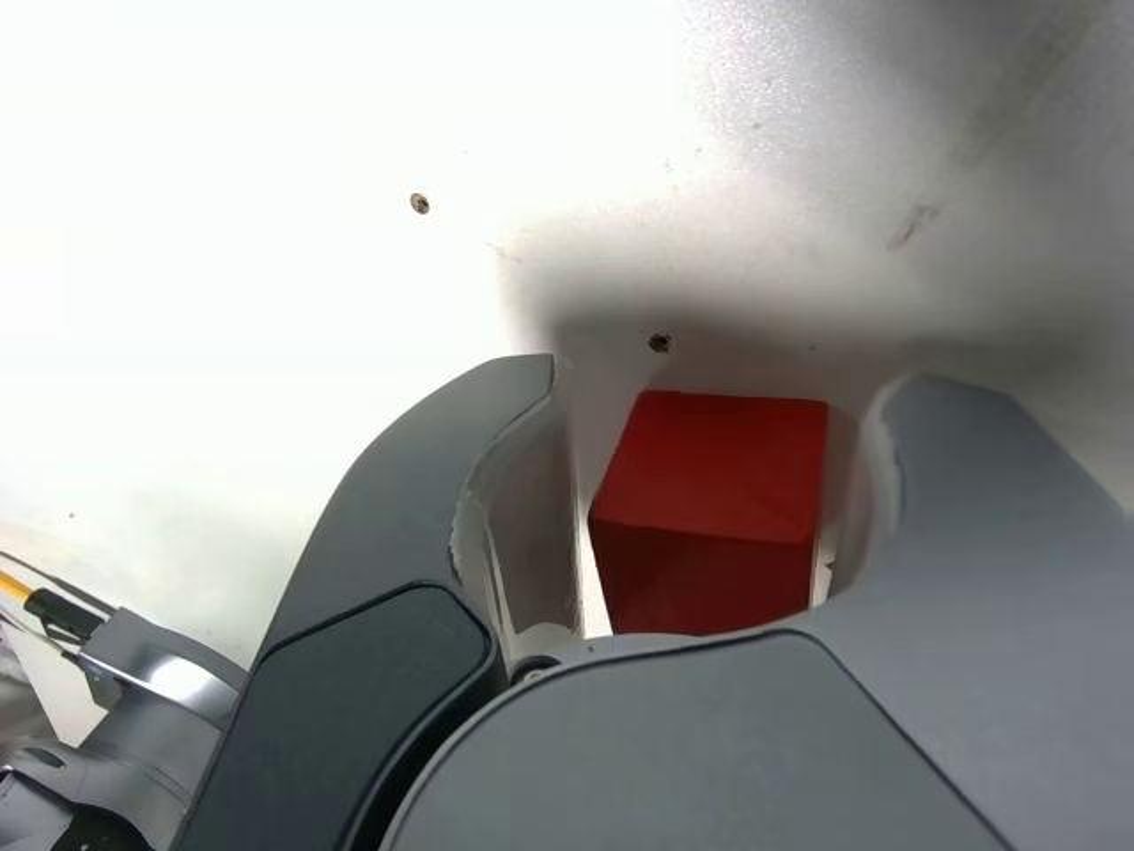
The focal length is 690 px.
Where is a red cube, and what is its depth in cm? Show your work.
Pixel: (713, 511)
Edges: (593, 508), (819, 522)
Size in the image = √((819 - 593)² + (522 - 508)²) = 226 px
Physical size ≈ 3.9 cm
Depth = focal length · physical size / size in the image = 690 · 3.9 / 226 = 11.9 cm
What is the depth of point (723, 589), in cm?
12.2
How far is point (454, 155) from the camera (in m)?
0.136
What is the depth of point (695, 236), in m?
0.130
